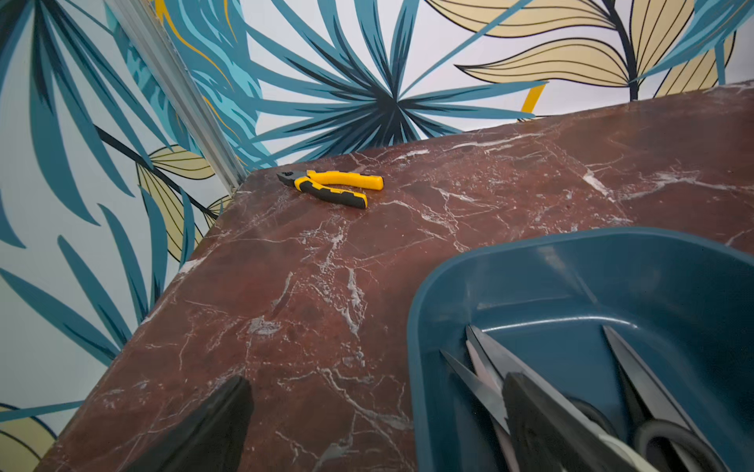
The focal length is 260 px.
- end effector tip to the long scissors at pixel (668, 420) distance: 6 inches.
